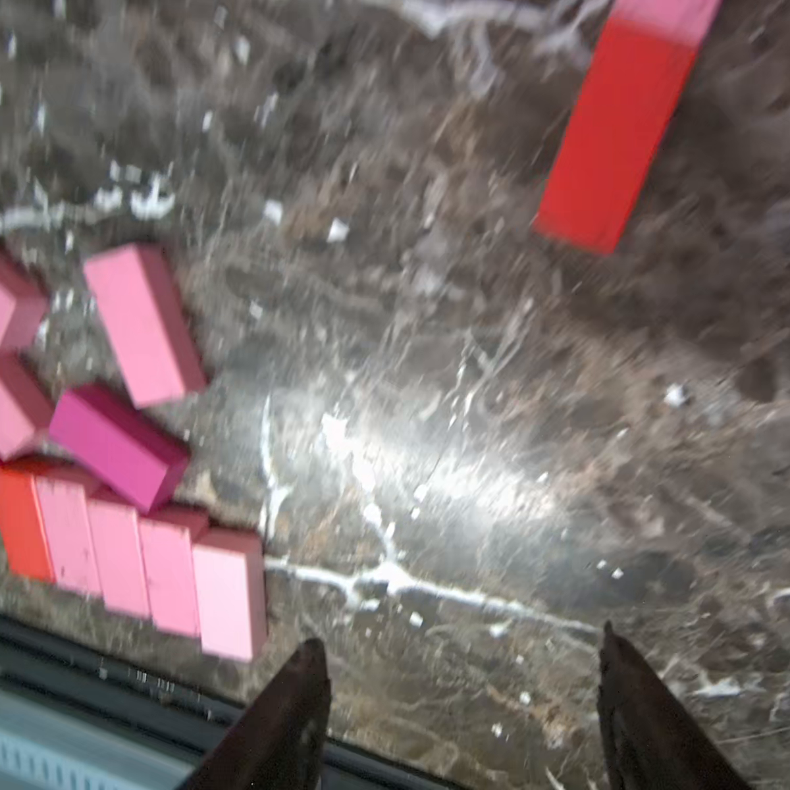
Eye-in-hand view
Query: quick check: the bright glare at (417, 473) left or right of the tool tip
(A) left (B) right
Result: (A)
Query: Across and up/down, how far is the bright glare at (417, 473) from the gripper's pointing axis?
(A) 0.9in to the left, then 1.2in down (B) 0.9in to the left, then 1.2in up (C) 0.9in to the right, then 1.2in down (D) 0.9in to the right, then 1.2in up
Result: (A)
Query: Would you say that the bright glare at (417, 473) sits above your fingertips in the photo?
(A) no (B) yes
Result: (B)
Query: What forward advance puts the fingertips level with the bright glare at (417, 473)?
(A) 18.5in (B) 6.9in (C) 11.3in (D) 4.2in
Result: (D)
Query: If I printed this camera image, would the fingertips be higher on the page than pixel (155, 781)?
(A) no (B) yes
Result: (B)
